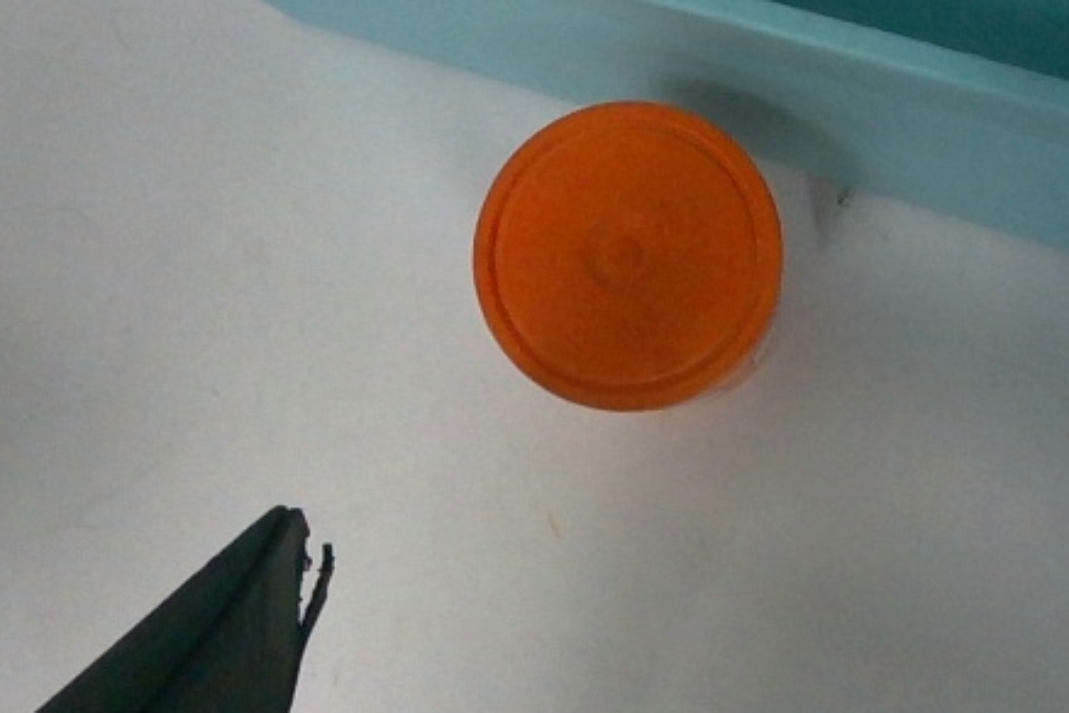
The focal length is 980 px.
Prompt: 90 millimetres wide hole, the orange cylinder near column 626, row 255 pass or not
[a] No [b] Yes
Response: b

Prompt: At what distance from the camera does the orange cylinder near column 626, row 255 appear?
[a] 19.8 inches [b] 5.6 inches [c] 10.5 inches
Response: b

